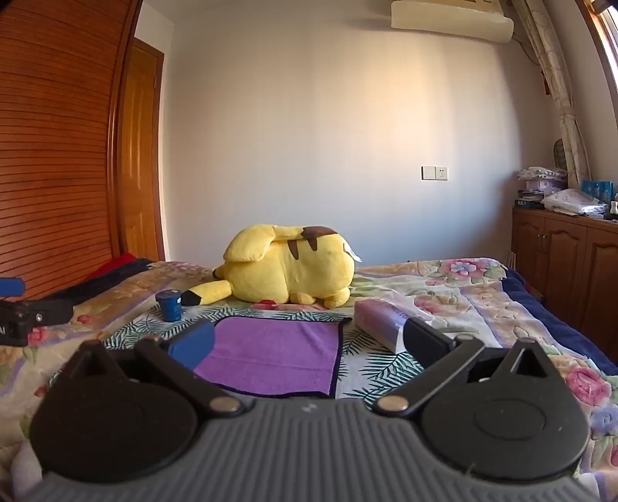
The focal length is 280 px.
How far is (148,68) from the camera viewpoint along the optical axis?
4.975ft

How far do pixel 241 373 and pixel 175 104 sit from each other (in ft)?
6.754

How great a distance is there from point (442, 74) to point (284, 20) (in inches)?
45.07

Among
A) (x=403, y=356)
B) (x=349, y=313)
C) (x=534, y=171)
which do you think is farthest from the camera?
(x=534, y=171)

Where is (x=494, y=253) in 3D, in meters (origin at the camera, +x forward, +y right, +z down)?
(1.605, 1.213, 0.002)

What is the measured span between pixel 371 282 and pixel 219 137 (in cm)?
145.6

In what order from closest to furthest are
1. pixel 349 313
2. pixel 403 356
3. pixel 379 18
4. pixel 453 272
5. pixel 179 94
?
pixel 403 356, pixel 349 313, pixel 453 272, pixel 379 18, pixel 179 94

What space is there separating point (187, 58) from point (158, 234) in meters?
1.382

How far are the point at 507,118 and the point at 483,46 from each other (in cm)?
56.9

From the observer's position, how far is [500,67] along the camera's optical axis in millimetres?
1333

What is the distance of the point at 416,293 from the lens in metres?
0.796

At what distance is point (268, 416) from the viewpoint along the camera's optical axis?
2.08 inches

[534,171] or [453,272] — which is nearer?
[453,272]

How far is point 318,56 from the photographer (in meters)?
1.551

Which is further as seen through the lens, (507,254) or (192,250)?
(192,250)

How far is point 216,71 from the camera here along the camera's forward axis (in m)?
1.661

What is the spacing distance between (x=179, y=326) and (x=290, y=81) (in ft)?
5.389

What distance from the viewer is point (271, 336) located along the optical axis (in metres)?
0.554

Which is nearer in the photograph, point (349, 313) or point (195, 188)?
point (349, 313)

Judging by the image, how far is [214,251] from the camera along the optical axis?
1932 millimetres

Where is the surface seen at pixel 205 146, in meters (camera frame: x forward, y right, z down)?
(1.783, -0.718, -0.728)

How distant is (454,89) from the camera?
1450 millimetres

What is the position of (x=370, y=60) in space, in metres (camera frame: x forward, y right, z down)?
(1.505, 0.392, -1.237)
